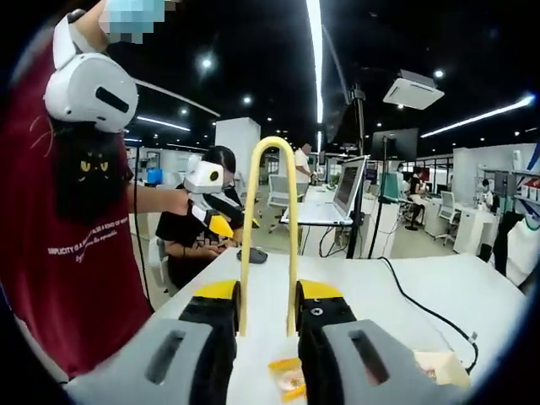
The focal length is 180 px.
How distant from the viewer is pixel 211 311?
0.067 m

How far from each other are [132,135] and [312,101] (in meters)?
5.543

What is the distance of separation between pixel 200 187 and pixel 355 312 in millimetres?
427

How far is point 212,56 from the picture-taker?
2118mm

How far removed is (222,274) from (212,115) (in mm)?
5262

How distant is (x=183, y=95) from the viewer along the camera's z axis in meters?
3.376

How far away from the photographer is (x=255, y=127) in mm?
5089

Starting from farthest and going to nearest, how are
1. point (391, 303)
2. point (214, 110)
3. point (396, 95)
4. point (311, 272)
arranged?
point (214, 110) → point (396, 95) → point (311, 272) → point (391, 303)

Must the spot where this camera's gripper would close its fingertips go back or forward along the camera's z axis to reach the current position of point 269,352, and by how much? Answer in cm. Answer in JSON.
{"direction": "forward", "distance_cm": 8.5}

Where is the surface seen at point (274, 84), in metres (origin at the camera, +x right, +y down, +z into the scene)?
(0.145, -2.397, 3.096)

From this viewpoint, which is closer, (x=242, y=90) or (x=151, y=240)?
(x=151, y=240)

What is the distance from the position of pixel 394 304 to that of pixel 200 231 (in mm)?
863

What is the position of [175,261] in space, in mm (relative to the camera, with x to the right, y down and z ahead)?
(-473, 311, 783)

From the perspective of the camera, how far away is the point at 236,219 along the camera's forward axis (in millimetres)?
370

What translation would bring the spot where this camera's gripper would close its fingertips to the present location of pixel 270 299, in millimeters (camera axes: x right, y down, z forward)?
(-5, 169, 232)

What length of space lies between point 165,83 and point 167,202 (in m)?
3.857

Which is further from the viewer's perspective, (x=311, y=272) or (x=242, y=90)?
(x=242, y=90)

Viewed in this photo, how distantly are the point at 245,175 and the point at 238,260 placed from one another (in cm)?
437.7

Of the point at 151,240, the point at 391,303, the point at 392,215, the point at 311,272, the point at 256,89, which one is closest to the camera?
the point at 391,303

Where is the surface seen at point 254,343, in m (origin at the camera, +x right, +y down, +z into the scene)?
(-0.022, 0.244, 0.230)

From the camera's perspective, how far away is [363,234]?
1.927 metres

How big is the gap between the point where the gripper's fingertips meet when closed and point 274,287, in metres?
0.324

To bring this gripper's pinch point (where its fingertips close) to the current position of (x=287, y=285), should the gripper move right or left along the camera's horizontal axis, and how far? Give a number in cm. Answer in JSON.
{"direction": "right", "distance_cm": 3.9}

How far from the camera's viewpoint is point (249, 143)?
4.927 meters

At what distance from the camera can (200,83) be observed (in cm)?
297.9

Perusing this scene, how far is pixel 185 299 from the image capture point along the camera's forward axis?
12.90 inches

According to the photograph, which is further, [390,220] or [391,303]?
[390,220]
